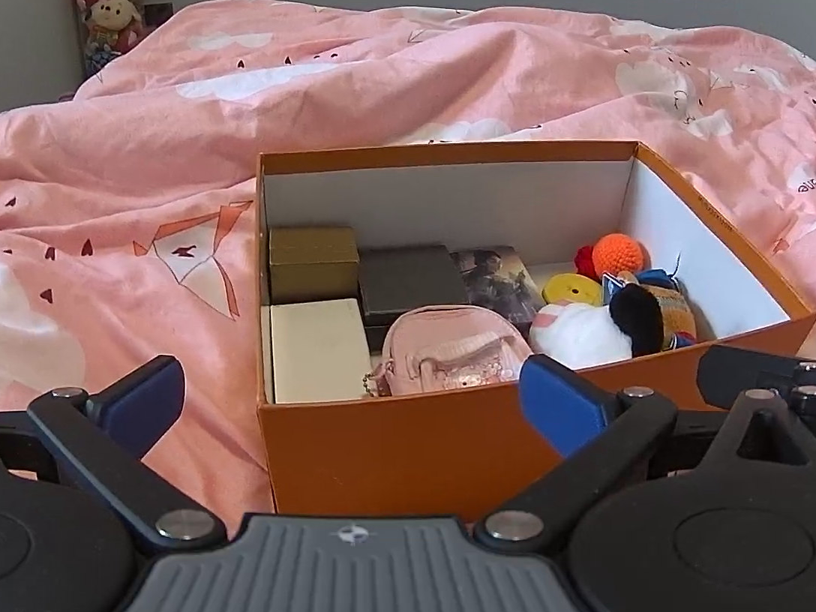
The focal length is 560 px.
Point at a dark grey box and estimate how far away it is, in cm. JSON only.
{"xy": [410, 280], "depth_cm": 38.5}
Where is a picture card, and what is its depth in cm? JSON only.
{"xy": [496, 275], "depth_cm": 40.4}
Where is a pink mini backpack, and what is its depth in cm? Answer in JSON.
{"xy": [451, 359], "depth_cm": 28.8}
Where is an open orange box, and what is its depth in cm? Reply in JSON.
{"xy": [410, 448], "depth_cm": 21.2}
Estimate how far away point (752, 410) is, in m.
0.077
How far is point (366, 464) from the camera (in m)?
0.215
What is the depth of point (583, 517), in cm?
5.9
